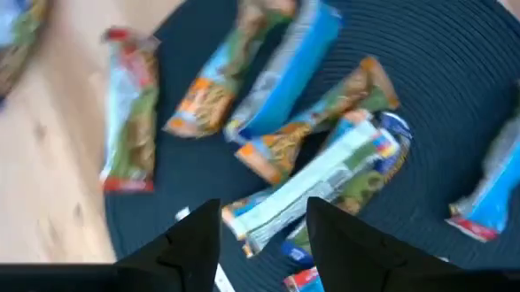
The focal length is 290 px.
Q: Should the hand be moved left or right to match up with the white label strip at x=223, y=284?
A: Left, judging by the image.
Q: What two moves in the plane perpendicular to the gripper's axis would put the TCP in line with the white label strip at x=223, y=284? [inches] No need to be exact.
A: The gripper should go 1 inch left and 4 inches down.
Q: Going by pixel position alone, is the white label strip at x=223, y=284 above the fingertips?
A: No.
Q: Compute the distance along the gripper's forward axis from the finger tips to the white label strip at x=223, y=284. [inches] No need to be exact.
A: Close to 3 inches.
